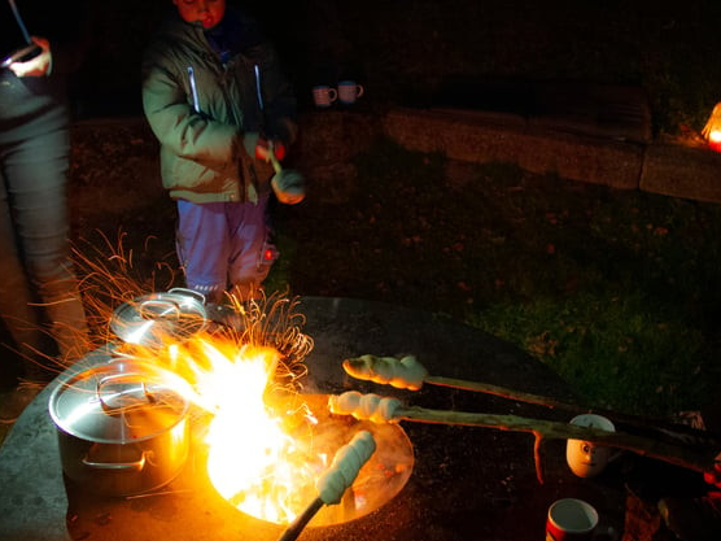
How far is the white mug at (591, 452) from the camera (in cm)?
230.3
